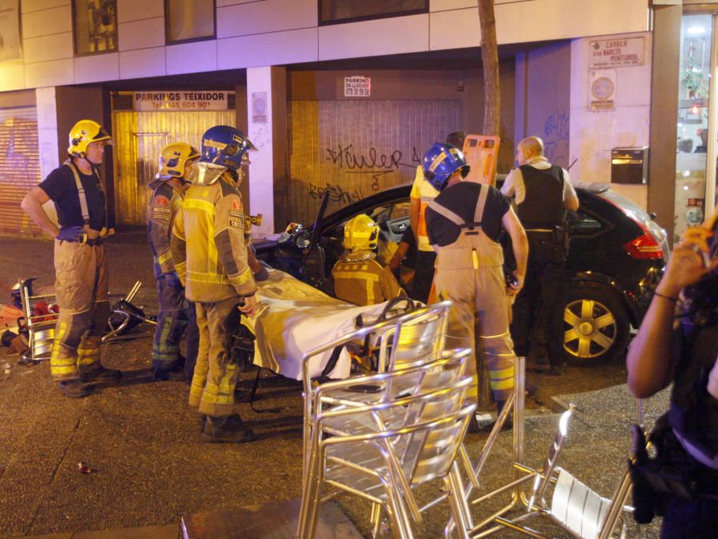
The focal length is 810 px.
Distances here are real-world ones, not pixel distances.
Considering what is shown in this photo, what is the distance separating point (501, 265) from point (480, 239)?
267 mm

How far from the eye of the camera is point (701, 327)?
216cm

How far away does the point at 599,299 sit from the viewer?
7107 mm

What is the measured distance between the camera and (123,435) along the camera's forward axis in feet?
18.5

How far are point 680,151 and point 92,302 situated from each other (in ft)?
29.4

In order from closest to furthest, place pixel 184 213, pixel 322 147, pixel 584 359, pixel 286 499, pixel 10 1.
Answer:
pixel 286 499
pixel 184 213
pixel 584 359
pixel 322 147
pixel 10 1

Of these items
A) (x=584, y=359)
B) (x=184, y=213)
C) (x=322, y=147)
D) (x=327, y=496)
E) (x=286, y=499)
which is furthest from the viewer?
(x=322, y=147)

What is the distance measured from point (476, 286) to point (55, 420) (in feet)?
10.6

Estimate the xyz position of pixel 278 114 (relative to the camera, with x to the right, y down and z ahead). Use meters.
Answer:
(-1.59, -3.07, 16.16)

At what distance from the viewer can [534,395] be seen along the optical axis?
640cm

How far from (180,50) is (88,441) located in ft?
42.9

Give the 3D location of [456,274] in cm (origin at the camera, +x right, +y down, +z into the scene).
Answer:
(65, 3, 537)

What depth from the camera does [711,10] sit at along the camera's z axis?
38.3ft

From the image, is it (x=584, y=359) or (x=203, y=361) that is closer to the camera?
(x=203, y=361)

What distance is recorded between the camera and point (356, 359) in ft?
15.3

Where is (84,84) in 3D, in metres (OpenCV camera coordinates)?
(-6.50, -4.39, 19.33)

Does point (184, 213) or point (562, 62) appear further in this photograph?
point (562, 62)

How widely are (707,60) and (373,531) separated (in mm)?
10621

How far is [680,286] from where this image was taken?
6.96 ft

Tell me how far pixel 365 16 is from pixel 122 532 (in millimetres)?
12226

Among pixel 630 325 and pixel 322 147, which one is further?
pixel 322 147

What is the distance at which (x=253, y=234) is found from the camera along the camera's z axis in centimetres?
1694

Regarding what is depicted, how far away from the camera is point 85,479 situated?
15.9 feet
